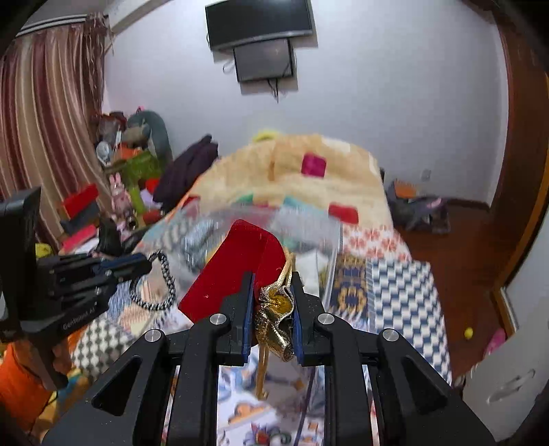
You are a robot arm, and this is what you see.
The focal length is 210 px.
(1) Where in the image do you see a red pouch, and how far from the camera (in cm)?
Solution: [233, 261], 14 cm
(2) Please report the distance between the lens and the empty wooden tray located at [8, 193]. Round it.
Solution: I'd need a view that shows the empty wooden tray, and this one doesn't.
